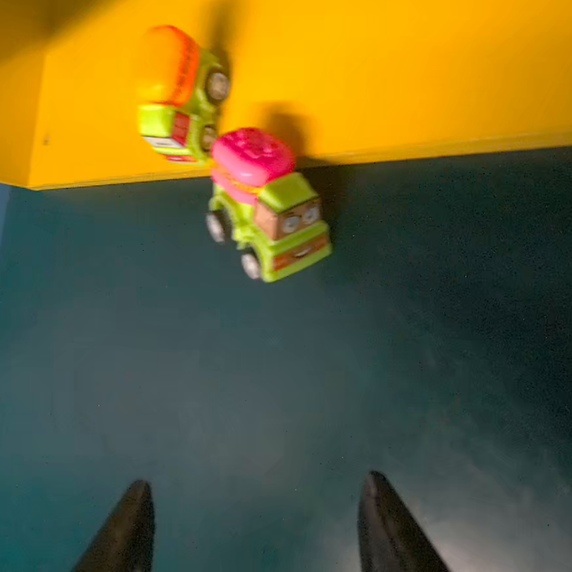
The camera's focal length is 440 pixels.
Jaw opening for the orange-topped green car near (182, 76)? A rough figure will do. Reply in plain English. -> It's about 4 cm across.
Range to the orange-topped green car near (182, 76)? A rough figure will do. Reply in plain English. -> Roughly 18 cm.
